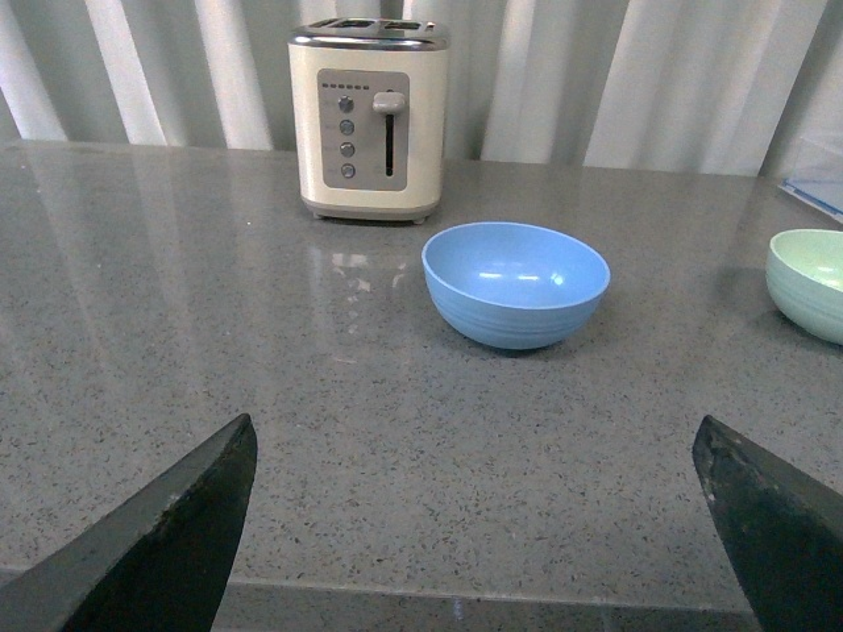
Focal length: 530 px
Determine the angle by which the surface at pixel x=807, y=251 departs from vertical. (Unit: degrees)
28
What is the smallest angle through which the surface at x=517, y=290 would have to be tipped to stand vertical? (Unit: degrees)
64
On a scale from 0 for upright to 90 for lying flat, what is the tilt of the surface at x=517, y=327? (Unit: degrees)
14
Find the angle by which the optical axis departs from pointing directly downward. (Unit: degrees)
58
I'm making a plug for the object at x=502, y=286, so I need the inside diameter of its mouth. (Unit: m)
0.13
